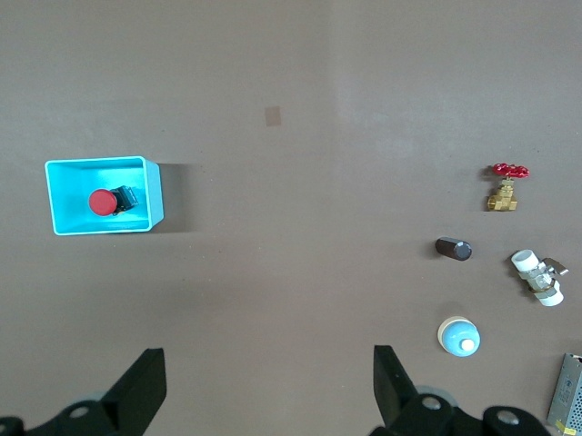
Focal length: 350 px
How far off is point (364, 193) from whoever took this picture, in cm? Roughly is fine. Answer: 57
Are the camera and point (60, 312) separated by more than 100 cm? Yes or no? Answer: No.
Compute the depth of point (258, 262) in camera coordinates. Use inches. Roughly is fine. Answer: 23
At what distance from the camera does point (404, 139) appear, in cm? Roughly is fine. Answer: 56
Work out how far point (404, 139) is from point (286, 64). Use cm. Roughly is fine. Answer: 22
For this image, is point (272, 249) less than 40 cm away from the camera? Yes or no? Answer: No.
